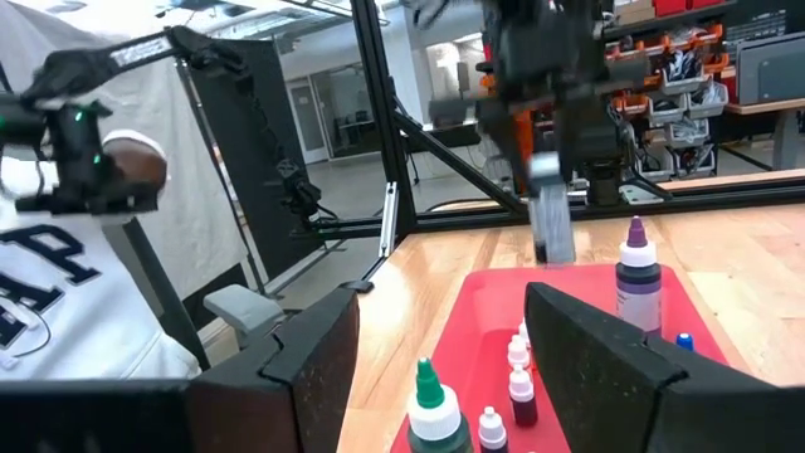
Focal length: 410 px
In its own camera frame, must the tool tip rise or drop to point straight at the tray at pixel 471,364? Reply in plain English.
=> It has to go down to point at the tray at pixel 471,364.
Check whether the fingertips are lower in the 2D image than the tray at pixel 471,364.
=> No.
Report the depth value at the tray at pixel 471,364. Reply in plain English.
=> The tray at pixel 471,364 sits about 390 millimeters away.
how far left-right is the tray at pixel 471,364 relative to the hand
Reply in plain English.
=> It comes to 53 millimeters right.
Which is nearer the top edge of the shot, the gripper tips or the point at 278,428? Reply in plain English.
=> The gripper tips are nearer the top of the shot than the point at 278,428.
